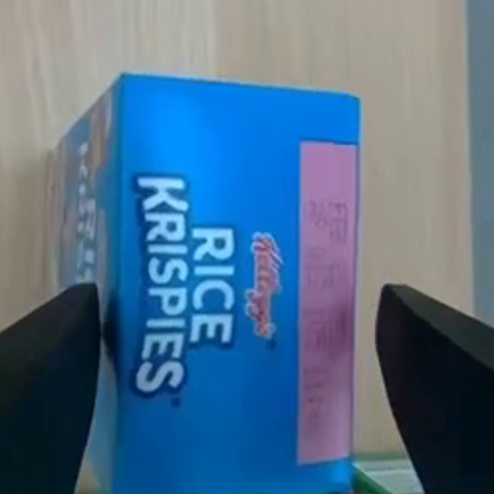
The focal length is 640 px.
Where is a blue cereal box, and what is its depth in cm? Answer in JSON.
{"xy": [207, 167], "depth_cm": 10.5}
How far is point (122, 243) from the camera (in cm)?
10.1
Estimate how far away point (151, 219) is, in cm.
10.2
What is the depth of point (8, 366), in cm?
7.4
